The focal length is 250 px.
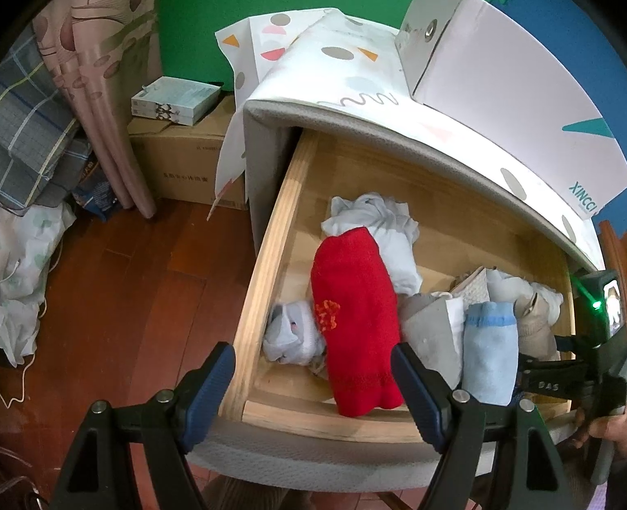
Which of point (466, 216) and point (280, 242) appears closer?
point (280, 242)

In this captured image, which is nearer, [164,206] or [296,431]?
[296,431]

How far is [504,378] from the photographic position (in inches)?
5.65

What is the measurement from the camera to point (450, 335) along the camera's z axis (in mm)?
154

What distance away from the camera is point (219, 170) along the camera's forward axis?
22.0cm

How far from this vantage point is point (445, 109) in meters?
0.16

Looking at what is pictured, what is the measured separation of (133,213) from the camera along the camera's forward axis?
1.880 feet

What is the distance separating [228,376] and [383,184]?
11.08 inches

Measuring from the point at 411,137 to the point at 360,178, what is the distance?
0.16m

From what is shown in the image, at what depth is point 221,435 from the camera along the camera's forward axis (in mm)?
90

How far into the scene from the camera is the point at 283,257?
0.578 ft

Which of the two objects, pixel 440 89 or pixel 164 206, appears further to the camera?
pixel 164 206

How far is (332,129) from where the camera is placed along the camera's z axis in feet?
0.47

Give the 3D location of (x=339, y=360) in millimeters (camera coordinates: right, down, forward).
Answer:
(17, 68, 152)

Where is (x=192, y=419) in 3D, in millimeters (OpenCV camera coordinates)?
(-37, 49, 58)

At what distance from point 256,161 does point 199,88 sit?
46.3 cm

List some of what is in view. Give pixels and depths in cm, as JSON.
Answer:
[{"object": "open drawer", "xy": [270, 255], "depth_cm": 16.3}]

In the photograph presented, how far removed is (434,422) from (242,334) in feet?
0.38
